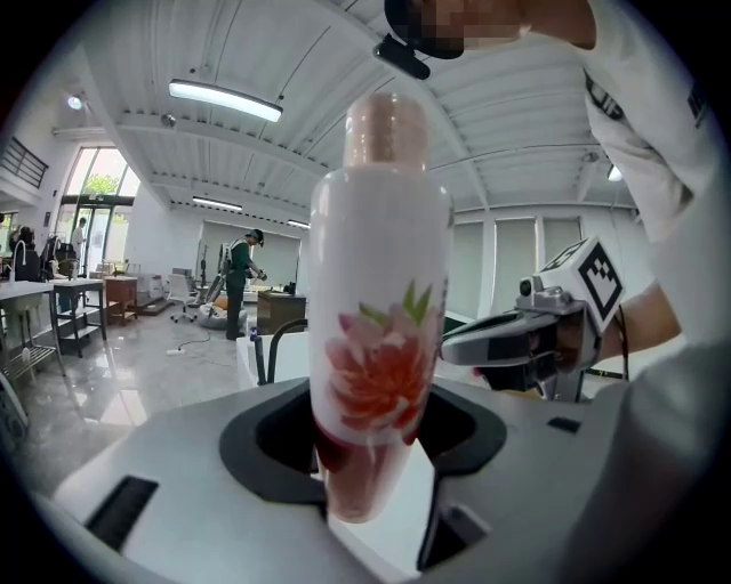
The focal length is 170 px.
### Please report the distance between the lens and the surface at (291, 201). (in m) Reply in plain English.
Depth: 4.00 m.

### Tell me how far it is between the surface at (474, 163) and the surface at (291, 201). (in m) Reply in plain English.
Estimated: 4.15 m.

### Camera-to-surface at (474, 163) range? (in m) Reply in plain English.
About 2.03 m from the camera.

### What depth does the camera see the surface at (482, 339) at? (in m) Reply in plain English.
About 0.13 m from the camera.

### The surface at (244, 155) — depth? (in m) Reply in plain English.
Somewhere near 2.12 m.

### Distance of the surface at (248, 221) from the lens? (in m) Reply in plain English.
Estimated at 4.68 m.

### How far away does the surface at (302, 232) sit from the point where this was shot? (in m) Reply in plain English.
That's 5.54 m.

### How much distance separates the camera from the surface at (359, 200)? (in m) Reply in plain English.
About 0.05 m.

